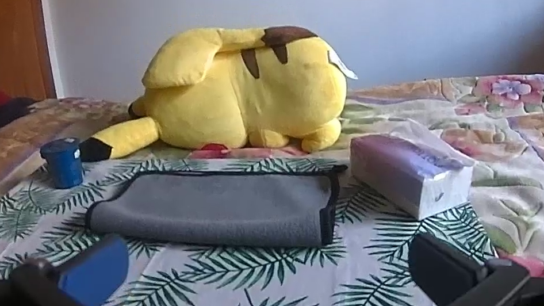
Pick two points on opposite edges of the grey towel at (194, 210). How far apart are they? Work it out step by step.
True size ~ 29.3 cm
Edge pixels: (86, 213), (334, 207)
Size in pixels = sqrt((334 - 86)**2 + (213 - 207)**2) = 248 px
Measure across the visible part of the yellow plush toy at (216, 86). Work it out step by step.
True size ~ 21.0 cm
Edge pixels: (214, 28), (219, 143)
Size in pixels = sqrt((219 - 214)**2 + (143 - 28)**2) = 115 px
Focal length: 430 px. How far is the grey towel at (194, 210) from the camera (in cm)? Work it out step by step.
Depth = focal length * true size / size in pixels = 430 * 29.3 / 248 = 50.8 cm
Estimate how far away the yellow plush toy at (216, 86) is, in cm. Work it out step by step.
Depth = focal length * true size / size in pixels = 430 * 21.0 / 115 = 78.5 cm
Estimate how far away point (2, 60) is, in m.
1.56
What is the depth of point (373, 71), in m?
1.70
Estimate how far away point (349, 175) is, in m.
0.59
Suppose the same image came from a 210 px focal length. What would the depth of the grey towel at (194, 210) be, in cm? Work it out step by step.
Depth = focal length * true size / size in pixels = 210 * 29.3 / 248 = 24.8 cm
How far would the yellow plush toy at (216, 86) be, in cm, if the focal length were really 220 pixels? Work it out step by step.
Depth = focal length * true size / size in pixels = 220 * 21.0 / 115 = 40.2 cm
